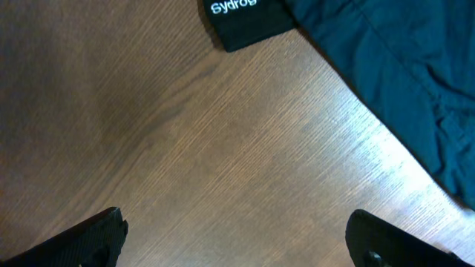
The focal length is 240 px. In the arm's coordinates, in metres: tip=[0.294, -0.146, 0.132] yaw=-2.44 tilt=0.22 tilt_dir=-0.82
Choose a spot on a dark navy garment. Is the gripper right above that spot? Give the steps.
Dark navy garment: pixel (396, 44)
Where the gripper would land: (237, 138)
Gap right in the image: about 0.142 m
Gap up in the image: about 0.089 m
Image right, in the arm's axes = (cos(yaw), sin(yaw)) = (cos(-2.44), sin(-2.44)) = (-0.764, -0.645)
Image up, in the arm's axes = (-sin(yaw), cos(yaw)) = (0.645, -0.764)
Move = gap right * image right + gap up * image up = 0.142 * (-0.764, -0.645) + 0.089 * (0.645, -0.764) = (-0.051, -0.160) m
Target = tip + move = (0.294, -0.146) + (-0.051, -0.160) = (0.243, -0.306) m
Length of the move = sqrt((-0.051)^2 + (-0.160)^2) = 0.168 m
Lined up (within 0.02 m)? 0.168 >= 0.02, so no
